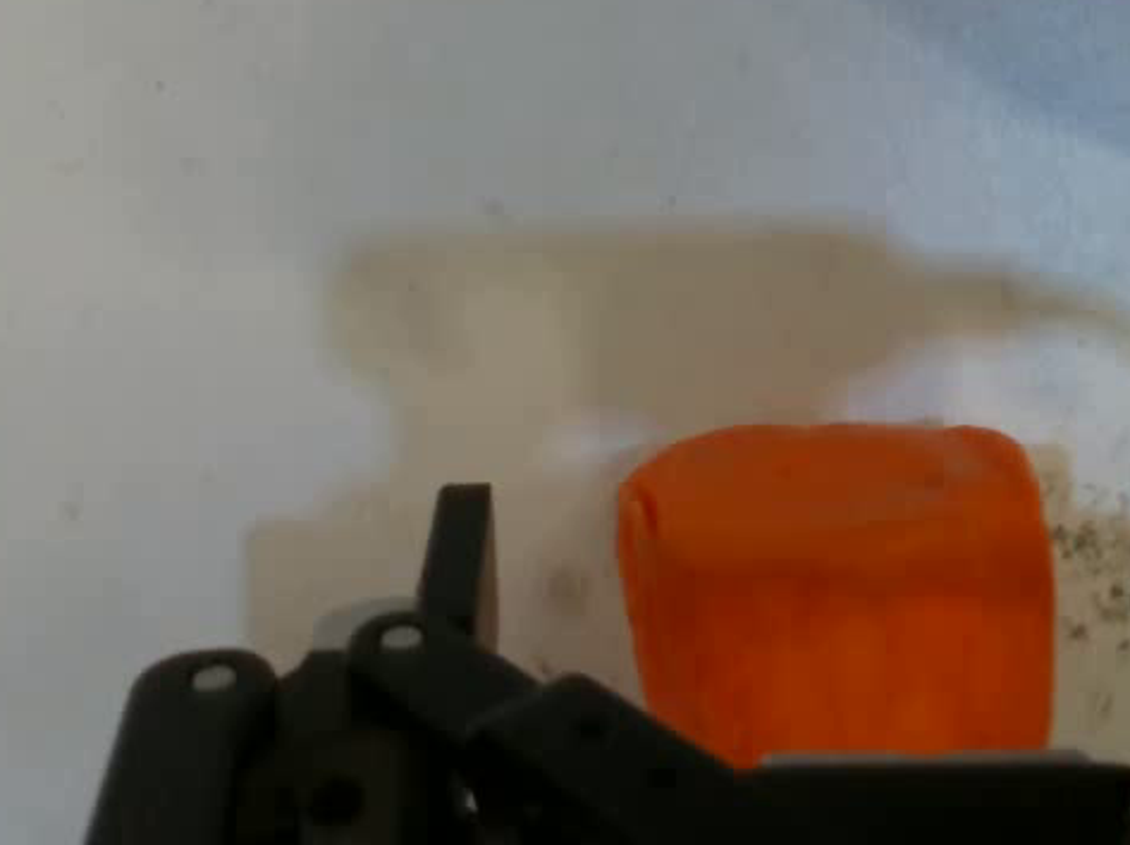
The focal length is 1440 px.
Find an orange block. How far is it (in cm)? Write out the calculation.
Location: (837, 583)
Edges: (626, 603), (1051, 578)
Size in the image = √((1051 - 626)² + (603 - 578)²) = 426 px
Physical size ≈ 5.5 cm
Depth = focal length · physical size / size in the image = 1440 · 5.5 / 426 = 18.6 cm
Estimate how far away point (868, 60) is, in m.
0.229
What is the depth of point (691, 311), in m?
0.234
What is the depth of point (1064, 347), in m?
0.225
